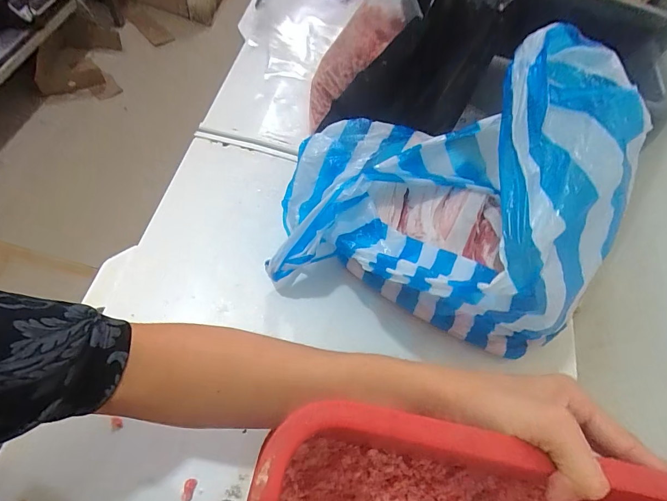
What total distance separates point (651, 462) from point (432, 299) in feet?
0.796

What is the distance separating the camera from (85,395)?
10.65 inches

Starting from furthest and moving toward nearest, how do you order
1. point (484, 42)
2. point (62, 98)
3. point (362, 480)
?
point (62, 98)
point (484, 42)
point (362, 480)

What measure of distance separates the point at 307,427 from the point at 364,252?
0.977 feet

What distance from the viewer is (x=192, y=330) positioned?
310mm

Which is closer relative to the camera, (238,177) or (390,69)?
(390,69)

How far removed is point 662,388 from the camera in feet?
1.656

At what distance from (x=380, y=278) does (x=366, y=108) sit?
26.8 centimetres

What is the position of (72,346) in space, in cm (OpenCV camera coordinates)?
(-18.9, 7.0, 26.2)

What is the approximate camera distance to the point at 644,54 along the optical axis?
613mm

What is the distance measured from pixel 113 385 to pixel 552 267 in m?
0.359

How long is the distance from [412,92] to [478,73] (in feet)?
0.316

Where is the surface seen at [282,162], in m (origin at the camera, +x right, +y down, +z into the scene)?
(-0.083, -0.142, 0.604)

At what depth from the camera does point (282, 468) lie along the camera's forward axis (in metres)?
0.191

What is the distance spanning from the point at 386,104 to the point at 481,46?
0.141 meters

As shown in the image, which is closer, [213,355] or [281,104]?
[213,355]

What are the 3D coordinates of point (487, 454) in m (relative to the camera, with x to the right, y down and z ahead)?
(0.092, 0.121, 0.214)

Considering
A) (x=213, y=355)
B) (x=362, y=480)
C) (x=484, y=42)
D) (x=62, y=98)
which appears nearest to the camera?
(x=213, y=355)

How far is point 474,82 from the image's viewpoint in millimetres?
551

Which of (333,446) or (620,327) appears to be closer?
(333,446)

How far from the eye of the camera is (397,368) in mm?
271

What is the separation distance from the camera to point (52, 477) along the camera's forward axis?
37.3 cm

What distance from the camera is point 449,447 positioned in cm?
21.2
